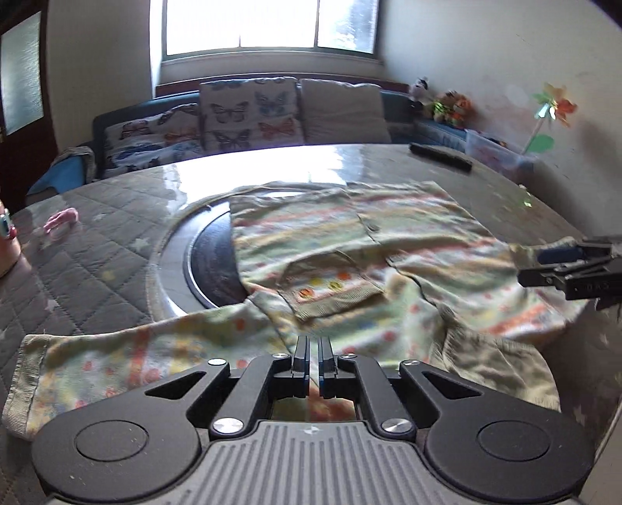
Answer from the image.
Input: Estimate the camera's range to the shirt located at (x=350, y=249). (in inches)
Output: approximately 11.5 inches
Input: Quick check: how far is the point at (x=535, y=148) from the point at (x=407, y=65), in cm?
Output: approximately 155.1 centimetres
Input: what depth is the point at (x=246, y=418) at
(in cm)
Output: approximately 6.0 centimetres
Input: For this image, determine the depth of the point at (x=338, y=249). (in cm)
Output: approximately 29.0 centimetres
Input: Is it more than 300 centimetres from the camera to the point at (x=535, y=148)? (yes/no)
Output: no
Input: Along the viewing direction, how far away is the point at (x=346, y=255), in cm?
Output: approximately 28.5 centimetres
